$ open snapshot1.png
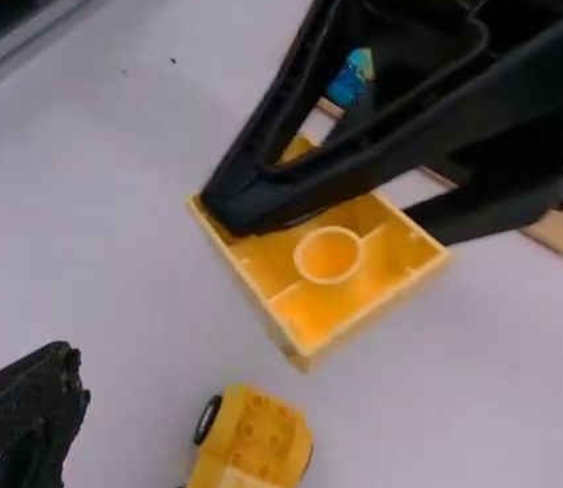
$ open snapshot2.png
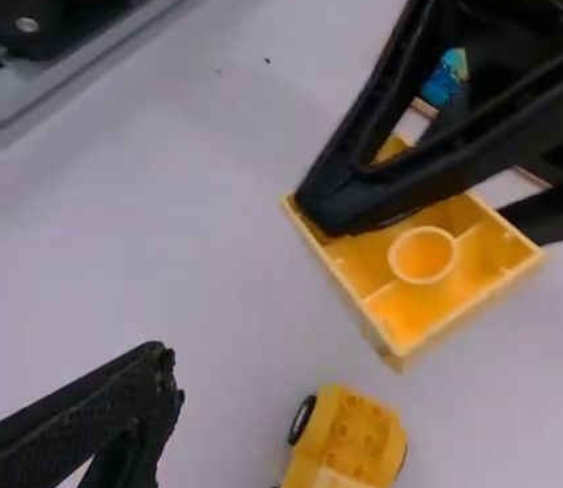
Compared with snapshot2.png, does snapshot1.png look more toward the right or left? Right
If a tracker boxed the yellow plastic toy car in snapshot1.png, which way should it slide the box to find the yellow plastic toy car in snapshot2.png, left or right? Right
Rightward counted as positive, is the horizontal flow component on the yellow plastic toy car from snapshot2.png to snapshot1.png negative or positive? Negative
